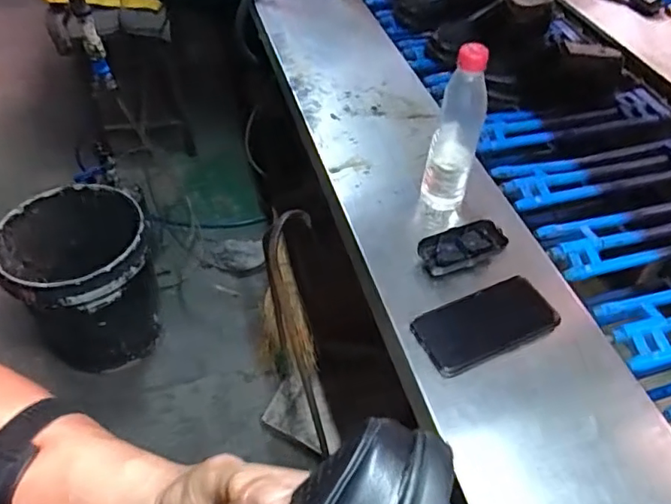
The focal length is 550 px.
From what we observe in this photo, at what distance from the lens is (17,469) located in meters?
0.31

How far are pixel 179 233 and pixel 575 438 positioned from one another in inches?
56.22

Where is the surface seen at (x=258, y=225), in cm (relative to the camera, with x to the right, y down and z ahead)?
(-24.4, -8.4, 175.2)

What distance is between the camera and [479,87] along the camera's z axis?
647 millimetres

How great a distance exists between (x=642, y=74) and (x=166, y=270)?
1.29m

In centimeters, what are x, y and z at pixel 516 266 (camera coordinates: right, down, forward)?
(22.7, 1.8, 69.1)

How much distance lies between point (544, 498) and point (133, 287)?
1002 millimetres

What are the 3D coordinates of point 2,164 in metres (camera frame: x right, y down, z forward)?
(-1.106, -0.291, 1.865)

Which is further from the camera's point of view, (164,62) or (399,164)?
(164,62)

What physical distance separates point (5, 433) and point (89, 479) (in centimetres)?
6.0

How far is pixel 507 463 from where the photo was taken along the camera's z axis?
53.6cm

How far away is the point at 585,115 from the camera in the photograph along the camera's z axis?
1.02 m

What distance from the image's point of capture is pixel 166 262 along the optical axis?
1628 millimetres

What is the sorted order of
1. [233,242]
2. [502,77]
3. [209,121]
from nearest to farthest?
1. [502,77]
2. [233,242]
3. [209,121]

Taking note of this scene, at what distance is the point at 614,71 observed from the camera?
1.07 m

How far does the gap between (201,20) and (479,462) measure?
151.0 centimetres

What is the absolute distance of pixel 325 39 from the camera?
3.652ft

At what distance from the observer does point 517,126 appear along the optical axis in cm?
99.0

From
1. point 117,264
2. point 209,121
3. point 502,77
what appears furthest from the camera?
point 209,121

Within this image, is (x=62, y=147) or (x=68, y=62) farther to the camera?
(x=68, y=62)

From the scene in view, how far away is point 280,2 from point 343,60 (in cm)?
29.5

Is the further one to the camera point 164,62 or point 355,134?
point 164,62

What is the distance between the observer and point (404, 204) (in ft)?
2.58
